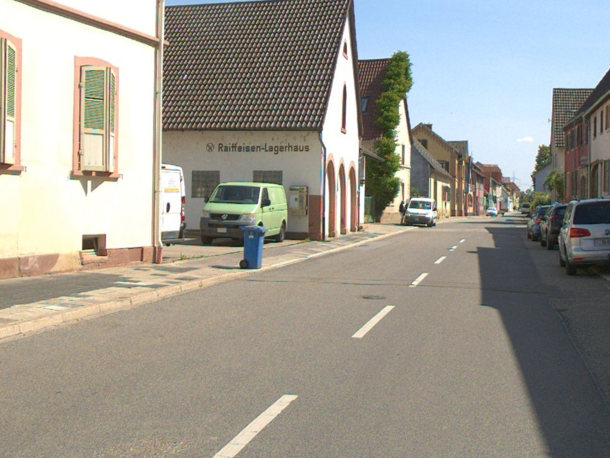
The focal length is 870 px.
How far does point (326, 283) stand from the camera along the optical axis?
16.4 metres

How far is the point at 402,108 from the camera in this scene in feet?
205

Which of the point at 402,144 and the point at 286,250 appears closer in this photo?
the point at 286,250

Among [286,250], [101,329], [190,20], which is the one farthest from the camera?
[190,20]

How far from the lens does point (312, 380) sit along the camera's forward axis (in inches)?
303

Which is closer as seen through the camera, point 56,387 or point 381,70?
point 56,387

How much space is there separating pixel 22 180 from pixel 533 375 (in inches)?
387

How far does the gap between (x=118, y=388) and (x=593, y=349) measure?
5.14 meters

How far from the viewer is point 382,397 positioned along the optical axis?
6865 millimetres

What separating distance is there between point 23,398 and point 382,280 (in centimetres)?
1096

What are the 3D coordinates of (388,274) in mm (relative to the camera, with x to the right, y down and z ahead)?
(1791, 926, 18566)

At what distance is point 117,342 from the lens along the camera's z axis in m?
9.58

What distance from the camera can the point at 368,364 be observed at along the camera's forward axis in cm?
829

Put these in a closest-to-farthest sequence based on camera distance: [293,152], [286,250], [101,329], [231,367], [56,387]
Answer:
[56,387], [231,367], [101,329], [286,250], [293,152]

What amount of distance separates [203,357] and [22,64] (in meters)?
8.10

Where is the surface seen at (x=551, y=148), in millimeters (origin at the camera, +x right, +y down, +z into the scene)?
(22058, -6893, 77034)

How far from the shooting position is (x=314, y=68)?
34271 millimetres

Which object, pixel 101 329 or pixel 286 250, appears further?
pixel 286 250

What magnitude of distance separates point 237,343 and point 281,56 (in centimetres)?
2726

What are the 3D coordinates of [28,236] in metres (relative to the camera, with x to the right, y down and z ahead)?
(-4.67, 0.12, 14.91)

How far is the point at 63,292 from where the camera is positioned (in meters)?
13.0

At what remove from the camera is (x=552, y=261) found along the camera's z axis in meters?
24.0

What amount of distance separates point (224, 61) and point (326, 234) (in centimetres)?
817
